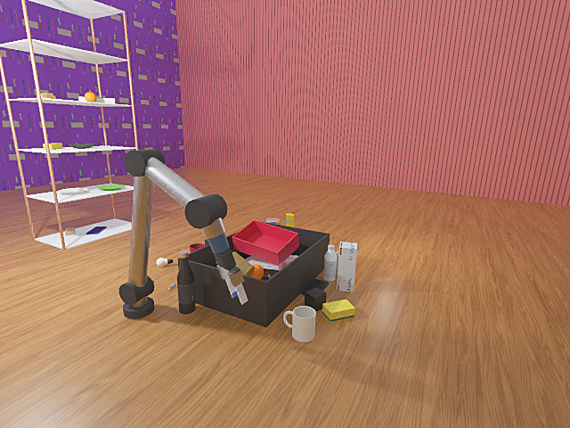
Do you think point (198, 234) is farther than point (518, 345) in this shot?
Yes

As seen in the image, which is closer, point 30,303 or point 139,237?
point 139,237

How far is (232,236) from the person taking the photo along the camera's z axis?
153.0 centimetres

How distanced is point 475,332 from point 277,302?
2.262 ft

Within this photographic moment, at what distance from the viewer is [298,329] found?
1035 mm

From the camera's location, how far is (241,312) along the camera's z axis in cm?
115.1

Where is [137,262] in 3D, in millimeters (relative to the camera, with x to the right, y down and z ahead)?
(-502, 165, 1100)

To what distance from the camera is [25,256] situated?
166.0cm

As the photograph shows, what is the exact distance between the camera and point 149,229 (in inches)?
42.65

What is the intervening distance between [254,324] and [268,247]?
442 millimetres

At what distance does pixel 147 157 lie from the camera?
3.203ft

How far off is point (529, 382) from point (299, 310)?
0.671 meters

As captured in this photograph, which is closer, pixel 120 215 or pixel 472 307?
pixel 472 307

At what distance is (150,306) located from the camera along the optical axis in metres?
1.169

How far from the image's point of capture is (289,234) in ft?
4.899

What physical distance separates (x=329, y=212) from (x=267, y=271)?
1331mm

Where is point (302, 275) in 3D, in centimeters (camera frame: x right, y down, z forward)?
(7.2, 25.7, 133.9)
